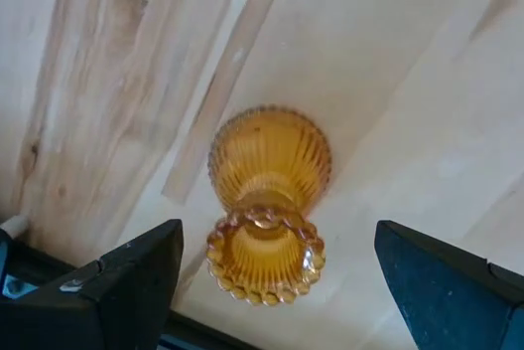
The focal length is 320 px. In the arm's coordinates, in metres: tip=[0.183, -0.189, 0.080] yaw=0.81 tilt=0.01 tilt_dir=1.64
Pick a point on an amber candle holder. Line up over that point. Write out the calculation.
Amber candle holder: at (269, 155)
Going straight down, the gripper lands at: (276, 228)
Error right in the picture ≈ 0.000 m
Error up in the picture ≈ 0.016 m
Picture right, in the arm's axes = (cos(yaw), sin(yaw)) = (cos(0.81), sin(0.81)) = (0.689, 0.724)
Picture up, in the arm's axes = (-sin(yaw), cos(yaw)) = (-0.724, 0.689)
Move = error right * picture right + error up * picture up = 0.000 * (0.689, 0.724) + 0.016 * (-0.724, 0.689) = (-0.012, 0.011) m
New position = tip + move = (0.183, -0.189) + (-0.012, 0.011) = (0.171, -0.178) m
Length of the move = sqrt((-0.012)^2 + 0.011^2) = 0.016 m
Lined up before the move (within 0.02 m)? 0.016 < 0.02, so yes
